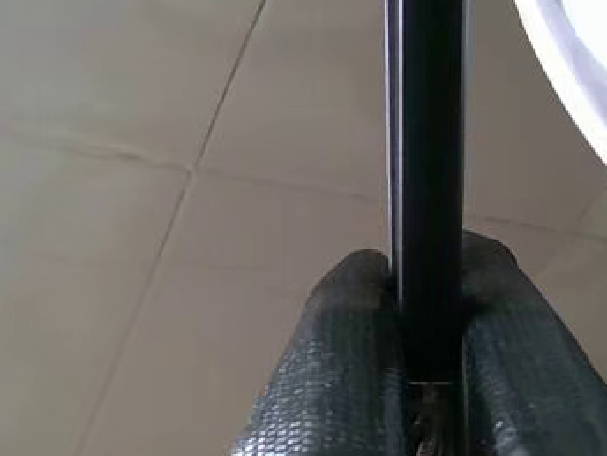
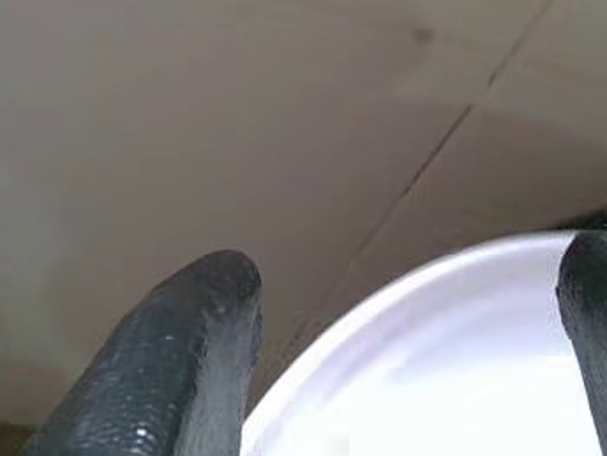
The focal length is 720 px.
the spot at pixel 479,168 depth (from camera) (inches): 9.9
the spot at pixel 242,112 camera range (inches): 9.3
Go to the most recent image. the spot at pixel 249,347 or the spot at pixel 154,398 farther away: spot at pixel 249,347
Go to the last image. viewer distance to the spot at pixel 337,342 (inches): 7.0
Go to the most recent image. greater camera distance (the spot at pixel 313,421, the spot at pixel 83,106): spot at pixel 83,106
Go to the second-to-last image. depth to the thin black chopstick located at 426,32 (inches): 3.0
